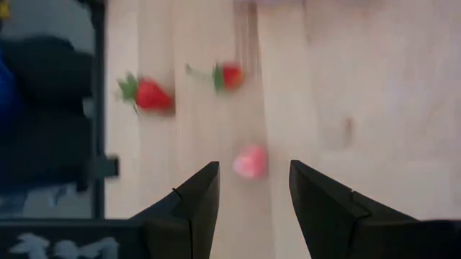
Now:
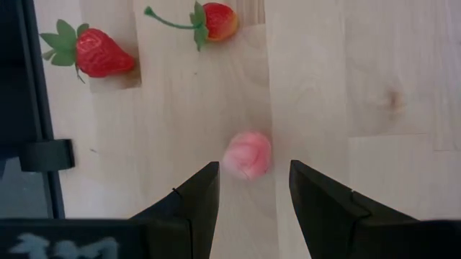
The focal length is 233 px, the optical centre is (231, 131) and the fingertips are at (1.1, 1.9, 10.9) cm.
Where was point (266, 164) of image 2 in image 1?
[264, 170]
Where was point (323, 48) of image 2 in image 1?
[300, 92]
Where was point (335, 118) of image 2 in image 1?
[310, 139]
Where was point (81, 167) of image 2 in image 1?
[124, 175]
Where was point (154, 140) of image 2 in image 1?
[182, 155]
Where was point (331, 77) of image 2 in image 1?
[306, 111]
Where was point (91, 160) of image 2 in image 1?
[131, 170]
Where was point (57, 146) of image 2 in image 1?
[108, 159]
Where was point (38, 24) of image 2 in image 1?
[109, 74]
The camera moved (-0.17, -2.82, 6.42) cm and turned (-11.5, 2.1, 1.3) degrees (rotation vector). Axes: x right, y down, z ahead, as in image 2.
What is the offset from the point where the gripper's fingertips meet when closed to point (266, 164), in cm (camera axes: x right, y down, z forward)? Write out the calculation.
Match in image 1: (264, 170)
Lens distortion: small
With the camera's turn undone = (264, 170) rotated by (11.5, -2.1, -1.3) degrees = (255, 122)
Disparity in y = 122 - 164 = -42 px
Pixels from centre = 122 - 131 = -9 px
Depth = (focal length * move down - pixels from centre * move ahead) / disparity = (233 * (-2.82) - (-9) * 6.42) / (-42) = (-657.06 - (-57.78)) / (-42) = -599.28 / (-42) = 14.3 cm
Right of the camera = (x - centre x) * depth / focal length = (266 - 231) * 14.3 / 233 = 2.1 cm
Down from the camera = (y - centre y) * depth / focal length = (164 - 131) * 14.3 / 233 = 2.0 cm
Offset = (right, down, depth) - fingertips = (2.1, 2.0, 14.3) - (1.1, 1.9, 10.9) = (1.0, 0.1, 3.4) cm
Between the fingers? no
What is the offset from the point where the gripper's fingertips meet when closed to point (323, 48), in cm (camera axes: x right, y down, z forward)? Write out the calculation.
Match in image 1: (300, 92)
Lens distortion: small
With the camera's turn undone = (300, 92) rotated by (11.5, -2.1, -1.3) degrees = (293, 41)
Disparity in x = 293 - 323 = -30 px
Pixels from centre = 293 - 231 = 62 px
Depth = (focal length * move right - pixels from centre * move ahead) / disparity = (233 * (-0.17) - 62 * 6.42) / (-30) = (-39.61 - 398.04) / (-30) = -437.65 / (-30) = 14.6 cm
Right of the camera = (x - centre x) * depth / focal length = (323 - 231) * 14.6 / 233 = 5.8 cm
Down from the camera = (y - centre y) * depth / focal length = (48 - 131) * 14.6 / 233 = -5.2 cm
Offset = (right, down, depth) - fingertips = (5.8, -5.2, 14.6) - (1.1, 1.9, 10.9) = (4.7, -7.1, 3.7) cm
Between the fingers? no
